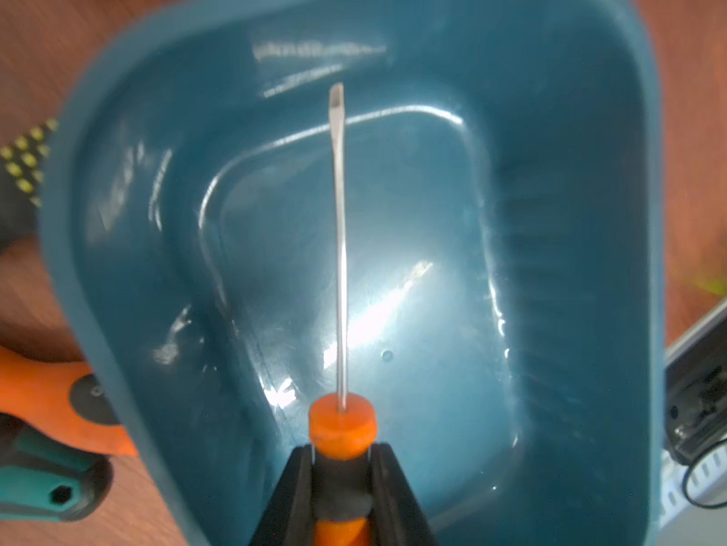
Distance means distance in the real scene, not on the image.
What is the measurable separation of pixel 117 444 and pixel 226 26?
5.48 inches

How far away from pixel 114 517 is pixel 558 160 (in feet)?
0.853

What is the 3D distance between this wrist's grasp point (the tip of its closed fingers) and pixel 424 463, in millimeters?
110

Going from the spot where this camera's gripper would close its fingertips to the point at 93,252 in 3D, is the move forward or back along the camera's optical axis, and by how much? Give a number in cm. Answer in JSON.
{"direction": "back", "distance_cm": 2.1}

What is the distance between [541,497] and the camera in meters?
0.184

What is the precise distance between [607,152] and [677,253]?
0.142 meters

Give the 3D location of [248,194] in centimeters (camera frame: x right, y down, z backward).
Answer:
(-4.8, -3.0, -12.5)

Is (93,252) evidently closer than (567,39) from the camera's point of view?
Yes

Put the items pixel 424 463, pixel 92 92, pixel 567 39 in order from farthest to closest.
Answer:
pixel 424 463, pixel 567 39, pixel 92 92

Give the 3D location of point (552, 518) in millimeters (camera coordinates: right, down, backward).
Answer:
(106, 129, -177)

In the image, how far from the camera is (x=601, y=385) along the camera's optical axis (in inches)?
5.71

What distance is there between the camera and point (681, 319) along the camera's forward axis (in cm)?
21.3

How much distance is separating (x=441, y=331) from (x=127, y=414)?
0.136 m

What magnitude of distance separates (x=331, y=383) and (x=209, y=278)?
0.250 feet

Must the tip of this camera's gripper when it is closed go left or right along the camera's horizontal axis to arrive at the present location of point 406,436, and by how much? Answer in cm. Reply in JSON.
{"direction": "right", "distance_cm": 3.0}

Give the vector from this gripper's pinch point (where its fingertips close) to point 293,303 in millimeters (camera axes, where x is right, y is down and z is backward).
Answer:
(-27, -38, -47)

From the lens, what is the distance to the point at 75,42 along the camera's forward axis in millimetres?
104

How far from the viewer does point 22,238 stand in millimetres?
108

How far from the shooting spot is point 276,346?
143 millimetres

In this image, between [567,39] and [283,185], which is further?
[283,185]

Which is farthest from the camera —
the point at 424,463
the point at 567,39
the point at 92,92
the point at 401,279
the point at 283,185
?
the point at 424,463

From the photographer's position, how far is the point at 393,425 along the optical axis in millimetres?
170

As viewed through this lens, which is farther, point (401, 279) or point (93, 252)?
point (401, 279)

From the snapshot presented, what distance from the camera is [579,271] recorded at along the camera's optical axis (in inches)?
5.43

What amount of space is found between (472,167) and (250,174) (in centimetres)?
10.1

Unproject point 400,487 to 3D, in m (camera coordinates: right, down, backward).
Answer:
(0.008, 0.042, -0.065)

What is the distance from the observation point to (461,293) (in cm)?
16.3
